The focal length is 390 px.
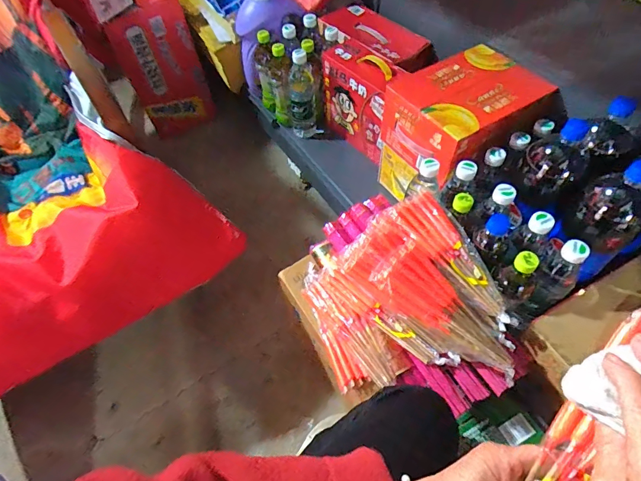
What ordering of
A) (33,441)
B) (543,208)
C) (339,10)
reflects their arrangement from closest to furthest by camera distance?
(543,208)
(33,441)
(339,10)

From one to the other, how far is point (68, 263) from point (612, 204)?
959mm

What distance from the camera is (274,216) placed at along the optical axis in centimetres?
126.0

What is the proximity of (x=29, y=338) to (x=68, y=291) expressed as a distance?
11.3cm

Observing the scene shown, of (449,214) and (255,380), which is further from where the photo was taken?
(255,380)

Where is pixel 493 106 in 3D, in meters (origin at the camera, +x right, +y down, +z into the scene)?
(0.318, -0.247, 0.718)

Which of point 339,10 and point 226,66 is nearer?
point 339,10

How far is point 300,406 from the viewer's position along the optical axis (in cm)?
94.0

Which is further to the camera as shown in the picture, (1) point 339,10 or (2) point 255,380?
(1) point 339,10

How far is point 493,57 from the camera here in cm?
82.4

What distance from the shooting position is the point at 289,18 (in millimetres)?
1178

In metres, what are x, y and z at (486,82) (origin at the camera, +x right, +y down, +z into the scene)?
(0.326, -0.310, 0.768)

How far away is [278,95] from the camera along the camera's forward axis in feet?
3.514

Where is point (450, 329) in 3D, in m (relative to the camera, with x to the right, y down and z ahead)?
(0.197, 0.135, 0.592)

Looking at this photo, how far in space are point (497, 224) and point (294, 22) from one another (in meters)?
0.923

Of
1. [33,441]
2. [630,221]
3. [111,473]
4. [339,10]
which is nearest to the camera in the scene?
[111,473]

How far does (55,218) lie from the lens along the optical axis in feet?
2.477

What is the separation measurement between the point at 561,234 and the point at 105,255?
2.595ft

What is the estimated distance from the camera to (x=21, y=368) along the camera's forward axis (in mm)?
725

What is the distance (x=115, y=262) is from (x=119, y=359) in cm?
37.3

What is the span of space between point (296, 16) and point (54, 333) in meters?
1.047

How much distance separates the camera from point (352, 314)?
0.692 meters

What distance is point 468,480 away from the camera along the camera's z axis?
28.5cm
